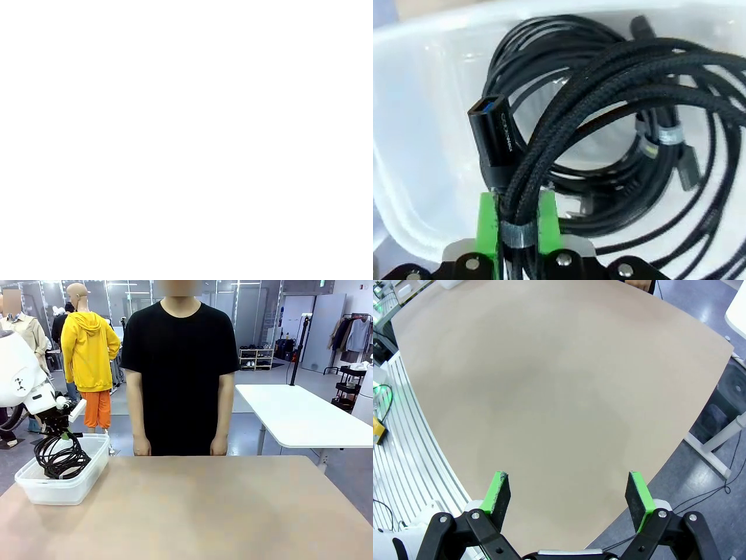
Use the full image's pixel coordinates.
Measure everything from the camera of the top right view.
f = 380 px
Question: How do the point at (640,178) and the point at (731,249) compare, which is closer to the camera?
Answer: the point at (640,178)

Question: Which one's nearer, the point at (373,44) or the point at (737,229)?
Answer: the point at (373,44)

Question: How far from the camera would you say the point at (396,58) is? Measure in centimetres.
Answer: 29.8 centimeters

